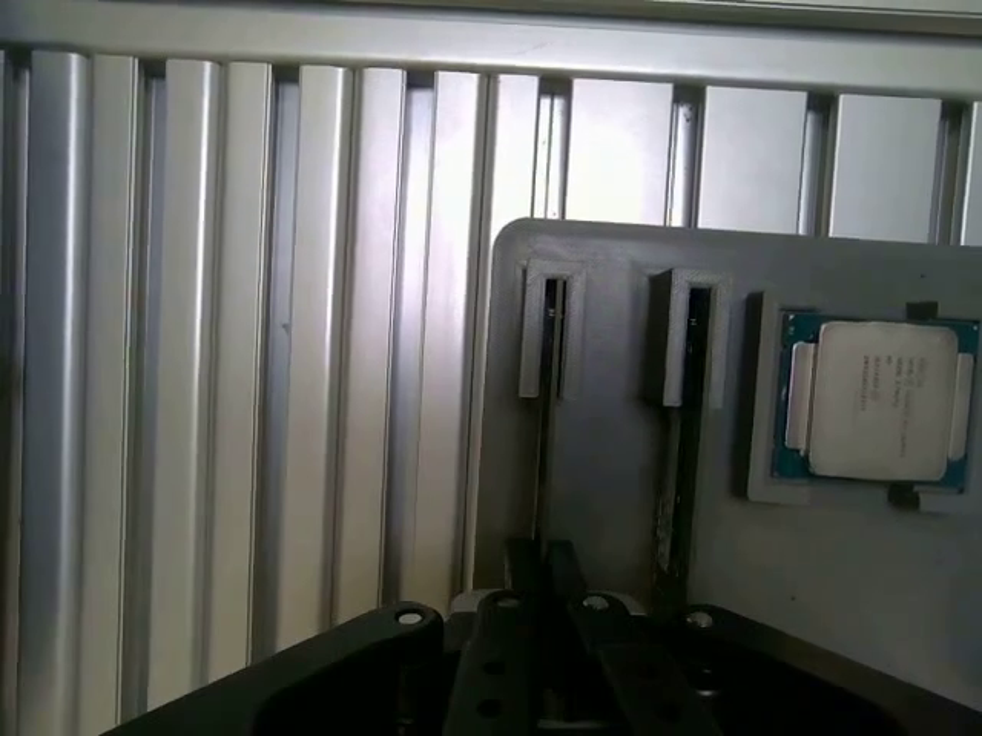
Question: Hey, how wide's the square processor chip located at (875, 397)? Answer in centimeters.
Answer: 5.0 centimeters wide.

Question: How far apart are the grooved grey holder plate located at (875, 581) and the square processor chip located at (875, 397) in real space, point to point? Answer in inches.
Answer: I get 2.2 inches.

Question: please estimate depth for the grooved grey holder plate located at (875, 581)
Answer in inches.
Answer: It's about 6.8 inches away.

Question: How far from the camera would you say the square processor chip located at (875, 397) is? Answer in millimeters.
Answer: The camera is 157 millimeters from the square processor chip located at (875, 397).

